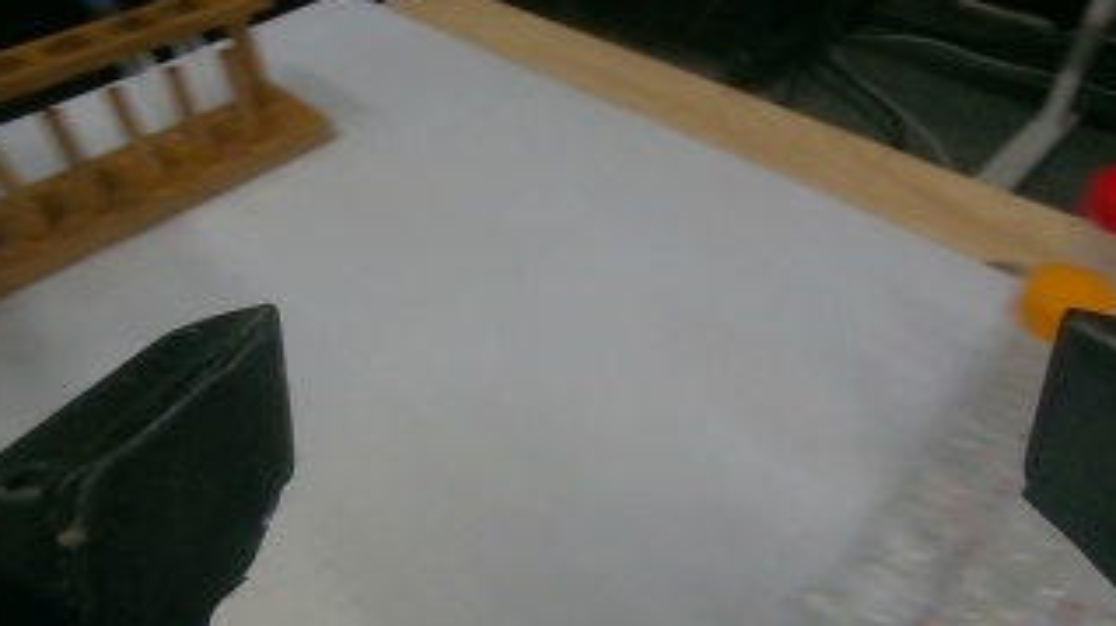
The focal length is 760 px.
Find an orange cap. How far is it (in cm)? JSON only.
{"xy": [1061, 285], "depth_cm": 18.7}
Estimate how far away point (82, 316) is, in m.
0.364
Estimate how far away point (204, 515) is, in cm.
7.1
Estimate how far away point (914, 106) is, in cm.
166.5
